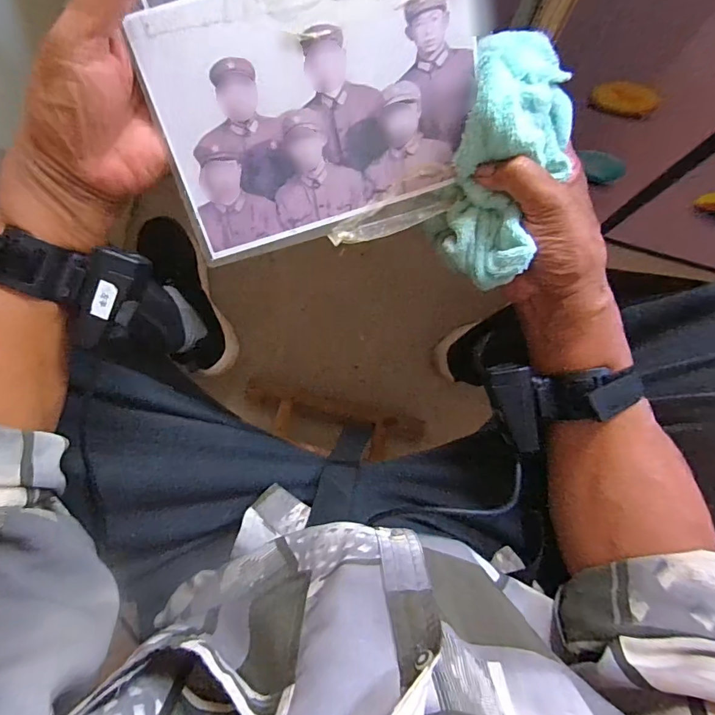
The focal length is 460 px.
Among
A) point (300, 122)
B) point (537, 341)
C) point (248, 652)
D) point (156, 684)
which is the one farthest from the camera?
point (537, 341)

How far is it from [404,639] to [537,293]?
25.3 centimetres

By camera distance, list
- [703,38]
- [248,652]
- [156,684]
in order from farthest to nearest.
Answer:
[703,38], [248,652], [156,684]

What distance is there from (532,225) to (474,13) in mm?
139

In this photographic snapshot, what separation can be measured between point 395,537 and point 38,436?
257 mm

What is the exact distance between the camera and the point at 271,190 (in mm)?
316

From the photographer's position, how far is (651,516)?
343 mm

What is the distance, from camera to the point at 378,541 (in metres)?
0.32

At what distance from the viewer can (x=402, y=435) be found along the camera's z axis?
865 mm

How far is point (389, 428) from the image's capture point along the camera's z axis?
2.861 feet

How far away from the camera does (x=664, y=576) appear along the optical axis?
325 millimetres

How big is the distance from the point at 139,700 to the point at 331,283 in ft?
2.42

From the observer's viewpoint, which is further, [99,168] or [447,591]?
[447,591]

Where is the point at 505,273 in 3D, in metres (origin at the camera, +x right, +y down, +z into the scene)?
(0.104, -0.061, 0.341)

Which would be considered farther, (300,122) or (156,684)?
(300,122)

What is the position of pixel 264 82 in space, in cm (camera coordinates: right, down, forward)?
(-6.1, -17.4, 28.6)

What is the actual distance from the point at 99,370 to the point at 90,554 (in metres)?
0.14

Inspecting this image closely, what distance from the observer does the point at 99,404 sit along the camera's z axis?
366mm

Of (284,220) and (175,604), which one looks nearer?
(284,220)

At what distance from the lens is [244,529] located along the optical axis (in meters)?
0.38

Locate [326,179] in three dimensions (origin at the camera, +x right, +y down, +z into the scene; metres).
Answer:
(-0.023, -0.125, 0.323)

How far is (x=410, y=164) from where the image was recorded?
333 mm

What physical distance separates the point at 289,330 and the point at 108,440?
532 mm
